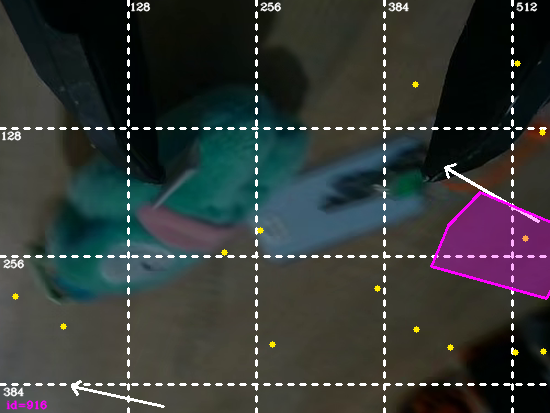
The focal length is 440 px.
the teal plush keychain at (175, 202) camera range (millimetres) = 137
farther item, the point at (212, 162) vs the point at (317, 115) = point at (317, 115)
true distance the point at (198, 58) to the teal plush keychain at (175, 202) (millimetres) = 51
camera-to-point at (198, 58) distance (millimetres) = 150
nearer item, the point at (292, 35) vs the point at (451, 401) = point at (292, 35)
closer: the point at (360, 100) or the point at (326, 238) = point at (360, 100)
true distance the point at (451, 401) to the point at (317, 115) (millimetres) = 386
